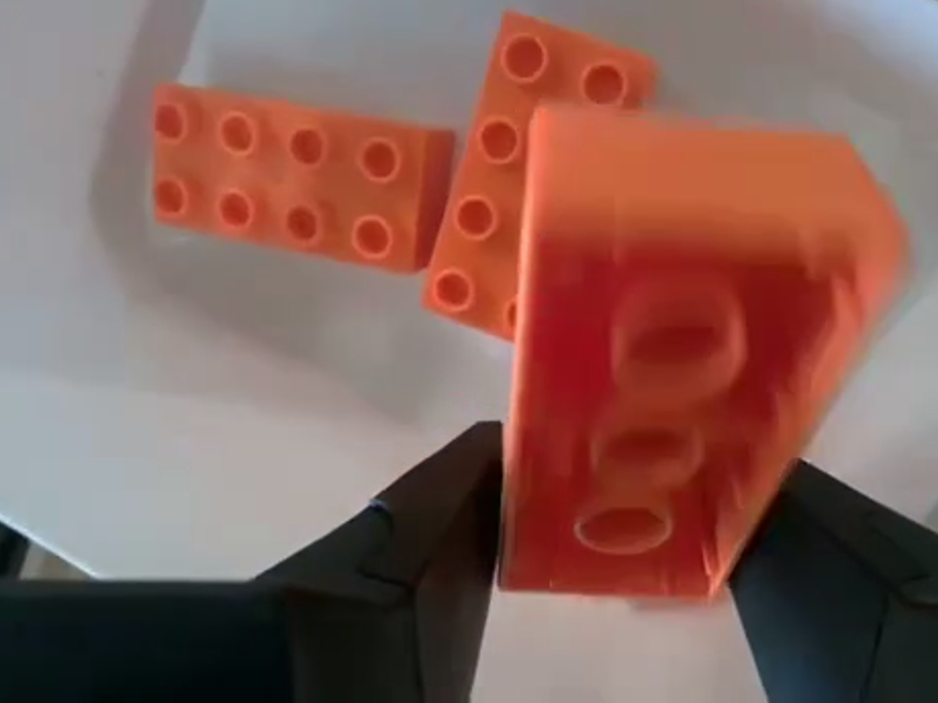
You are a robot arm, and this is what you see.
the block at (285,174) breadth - 1.2 in.
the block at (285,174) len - 2.5 in.
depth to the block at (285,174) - 5.5 in.
